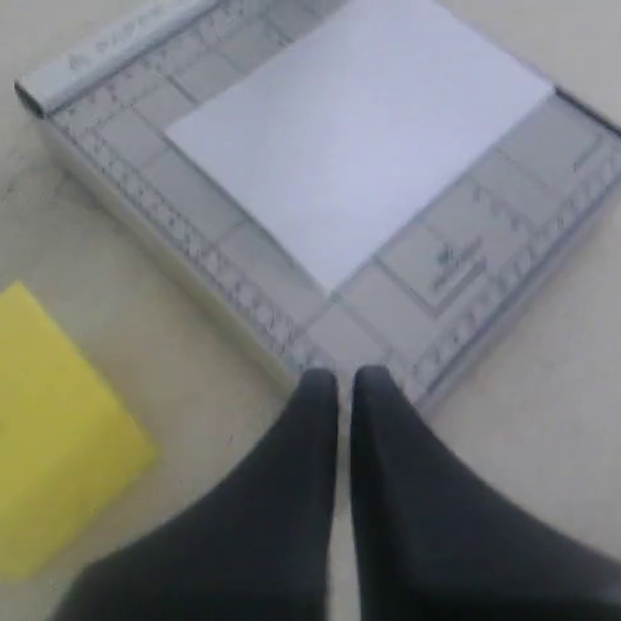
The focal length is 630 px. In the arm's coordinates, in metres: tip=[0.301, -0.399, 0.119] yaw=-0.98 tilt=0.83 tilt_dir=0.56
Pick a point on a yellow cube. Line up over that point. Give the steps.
Yellow cube: pixel (39, 445)
Going straight down, the gripper lands at: (337, 529)
Error right in the picture ≈ -0.089 m
Error up in the picture ≈ 0.018 m
Picture right, in the arm's axes = (cos(yaw), sin(yaw)) = (cos(-0.98), sin(-0.98)) = (0.557, -0.830)
Picture up, in the arm's axes = (-sin(yaw), cos(yaw)) = (0.830, 0.557)
Move = error right × picture right + error up × picture up = -0.089 × (0.557, -0.830) + 0.018 × (0.830, 0.557) = (-0.035, 0.084) m
Target = tip + move = (0.301, -0.399) + (-0.035, 0.084) = (0.266, -0.315) m
Distance to move = √((-0.035)² + 0.084²) = 0.091 m
Already lined up (within 0.02 m)? 0.091 ≥ 0.02, so no
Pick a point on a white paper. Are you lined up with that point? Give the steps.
White paper: pixel (335, 142)
Going straight down, the gripper lands at: (337, 529)
Error right in the picture ≈ -0.002 m
Error up in the picture ≈ 0.160 m
Picture right, in the arm's axes = (cos(yaw), sin(yaw)) = (cos(-0.98), sin(-0.98)) = (0.557, -0.830)
Picture up, in the arm's axes = (-sin(yaw), cos(yaw)) = (0.830, 0.557)
Move = error right × picture right + error up × picture up = -0.002 × (0.557, -0.830) + 0.160 × (0.830, 0.557) = (0.132, 0.091) m
Target = tip + move = (0.301, -0.399) + (0.132, 0.091) = (0.433, -0.308) m
Distance to move = √(0.132² + 0.091²) = 0.160 m
Lined up (within 0.02 m)? 0.160 ≥ 0.02, so no
